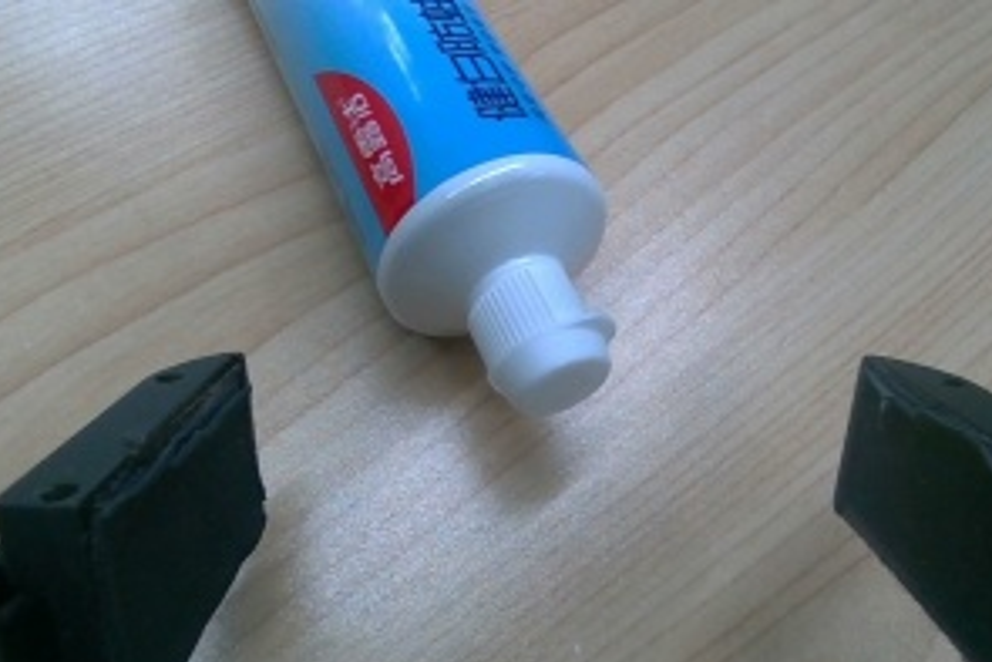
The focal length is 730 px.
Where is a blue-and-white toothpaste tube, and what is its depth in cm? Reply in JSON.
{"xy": [465, 186], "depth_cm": 10.0}
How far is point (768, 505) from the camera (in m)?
0.123
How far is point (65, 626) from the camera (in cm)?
6.5
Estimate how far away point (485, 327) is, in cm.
10.5
